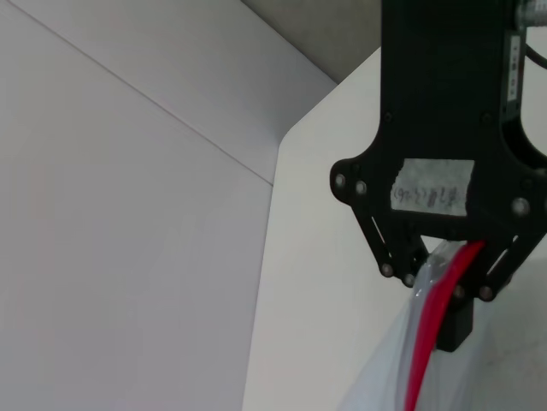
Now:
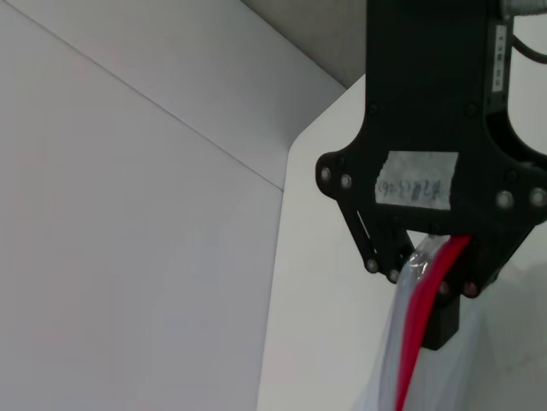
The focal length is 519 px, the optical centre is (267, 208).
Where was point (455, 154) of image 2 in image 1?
[472, 162]
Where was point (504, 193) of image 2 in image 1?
[520, 200]
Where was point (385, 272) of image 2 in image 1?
[400, 276]
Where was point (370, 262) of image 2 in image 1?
[385, 266]
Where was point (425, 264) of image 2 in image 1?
[440, 268]
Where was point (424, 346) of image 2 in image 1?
[439, 348]
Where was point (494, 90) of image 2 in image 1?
[509, 99]
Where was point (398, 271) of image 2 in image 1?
[414, 275]
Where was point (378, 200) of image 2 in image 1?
[393, 207]
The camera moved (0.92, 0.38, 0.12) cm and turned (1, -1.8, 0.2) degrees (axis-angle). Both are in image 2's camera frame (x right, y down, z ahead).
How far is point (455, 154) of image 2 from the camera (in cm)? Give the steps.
Same point in image 1: (472, 162)
Lens distortion: small
With the camera's turn undone = (472, 162) rotated by (-1, 1.8, -0.2) degrees = (491, 170)
Parallax in x = 491 - 455 = 36 px
Pixels from centre = 491 - 267 = 224 px
Depth = (focal length × move right - pixels from centre × move ahead) / parallax = (519 × 0.92 - 224 × 0.12) / 36 = (477.48 - 26.88) / 36 = 450.6 / 36 = 12.5 cm
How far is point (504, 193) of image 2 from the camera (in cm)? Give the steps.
Same point in image 1: (520, 200)
Lens distortion: small
With the camera's turn undone = (520, 200) rotated by (-1, 1.8, -0.2) degrees = (540, 208)
Parallax in x = 540 - 504 = 36 px
Pixels from centre = 540 - 267 = 273 px
Depth = (focal length × move right - pixels from centre × move ahead) / parallax = (519 × 0.92 - 273 × 0.12) / 36 = (477.48 - 32.76) / 36 = 444.72 / 36 = 12.4 cm
